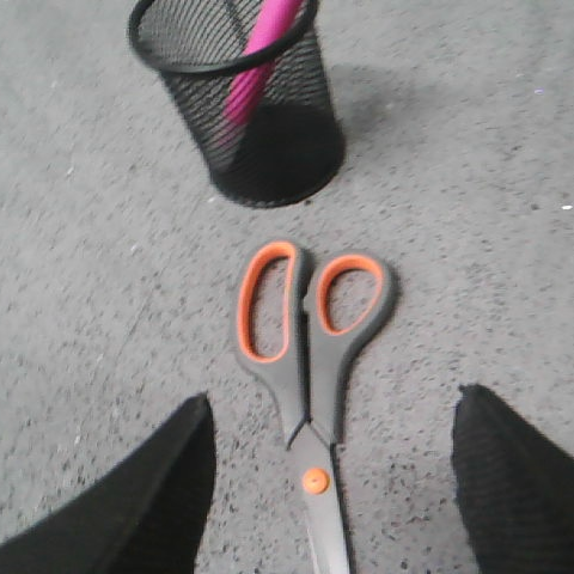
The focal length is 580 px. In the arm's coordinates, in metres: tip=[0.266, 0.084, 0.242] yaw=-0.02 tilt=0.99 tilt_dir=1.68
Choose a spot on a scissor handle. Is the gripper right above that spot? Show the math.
Scissor handle: at (335, 347)
Spot straight below the gripper: (409, 553)
Gap right in the image ~ -0.023 m
Gap up in the image ~ 0.082 m
Image right, in the arm's axes = (cos(yaw), sin(yaw)) = (cos(-0.02), sin(-0.02)) = (1.000, -0.020)
Image up, in the arm's axes = (-sin(yaw), cos(yaw)) = (0.020, 1.000)
Move = gap right * image right + gap up * image up = -0.023 * (1.000, -0.020) + 0.082 * (0.020, 1.000) = (-0.021, 0.082) m
Target = tip + move = (0.266, 0.084) + (-0.021, 0.082) = (0.245, 0.166) m
Length of the move = sqrt((-0.021)**2 + 0.082**2) = 0.085 m
Lined up (within 0.02 m)? 0.085 >= 0.02, so no
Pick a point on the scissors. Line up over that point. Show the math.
Scissors: at (305, 377)
Spot straight below the gripper: (409, 553)
Gap right in the image ~ -0.037 m
Gap up in the image ~ 0.070 m
Image right, in the arm's axes = (cos(yaw), sin(yaw)) = (cos(-0.02), sin(-0.02)) = (1.000, -0.020)
Image up, in the arm's axes = (-sin(yaw), cos(yaw)) = (0.020, 1.000)
Move = gap right * image right + gap up * image up = -0.037 * (1.000, -0.020) + 0.070 * (0.020, 1.000) = (-0.036, 0.071) m
Target = tip + move = (0.266, 0.084) + (-0.036, 0.071) = (0.230, 0.155) m
Length of the move = sqrt((-0.036)**2 + 0.071**2) = 0.080 m
Lined up before moving (within 0.02 m)? 0.080 >= 0.02, so no
